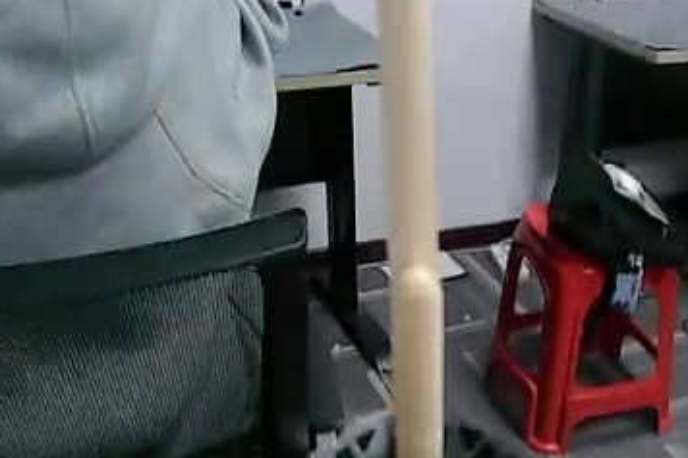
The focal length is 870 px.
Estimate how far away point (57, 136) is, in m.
0.596
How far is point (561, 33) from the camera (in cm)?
230.6
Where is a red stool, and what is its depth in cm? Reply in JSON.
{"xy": [573, 281], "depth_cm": 158.1}
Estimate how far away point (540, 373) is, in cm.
170.9
